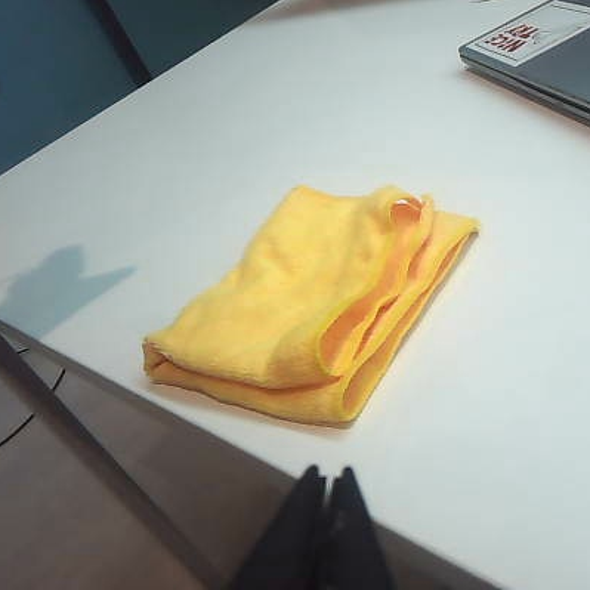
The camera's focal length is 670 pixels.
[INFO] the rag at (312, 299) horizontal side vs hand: left
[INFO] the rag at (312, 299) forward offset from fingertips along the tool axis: 22.0 cm
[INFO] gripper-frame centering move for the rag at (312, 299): 3.9 cm to the left; 13.3 cm down
